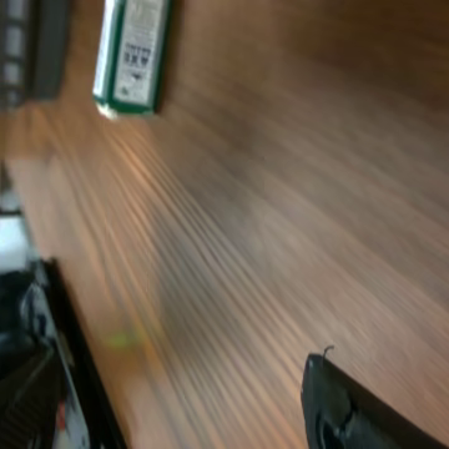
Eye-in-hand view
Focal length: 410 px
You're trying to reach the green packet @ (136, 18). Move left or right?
left
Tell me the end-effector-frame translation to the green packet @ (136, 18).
left by 27 mm, up by 83 mm, forward by 194 mm
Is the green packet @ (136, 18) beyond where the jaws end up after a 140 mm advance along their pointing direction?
yes
